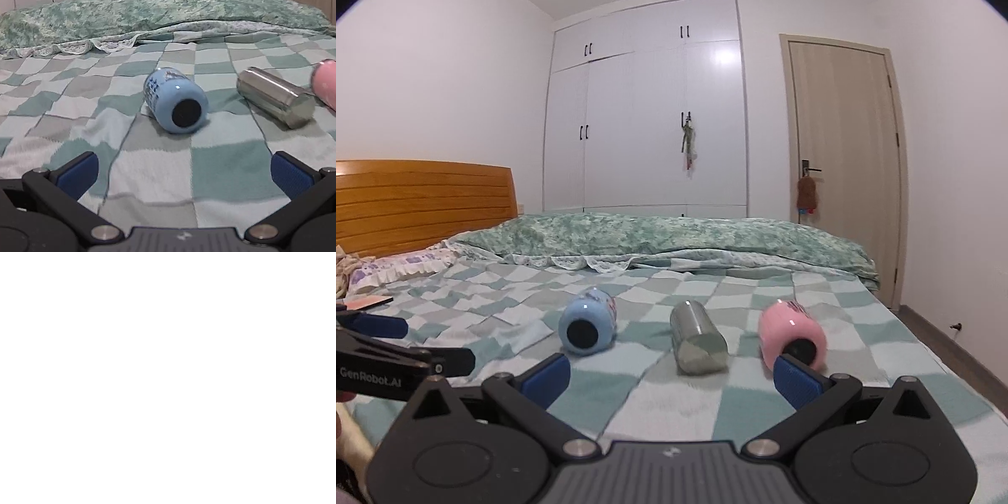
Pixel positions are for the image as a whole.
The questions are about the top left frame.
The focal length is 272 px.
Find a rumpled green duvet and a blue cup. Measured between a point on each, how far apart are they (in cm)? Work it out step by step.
Rumpled green duvet: pixel (150, 19), depth: about 95.4 cm
Blue cup: pixel (175, 101), depth: about 36.1 cm
Gap in the image plane: about 28.7 cm
Depth gap = 95.4 - 36.1 = 59.3 cm
Straight-line distance = sqrt(gap in the image plane^2 + depth gap^2) = sqrt(28.7^2 + 59.3^2) = 65.9 cm
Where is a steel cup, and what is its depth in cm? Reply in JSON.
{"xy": [276, 96], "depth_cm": 38.4}
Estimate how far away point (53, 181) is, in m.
0.10
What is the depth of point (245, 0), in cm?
101.7
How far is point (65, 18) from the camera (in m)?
1.06
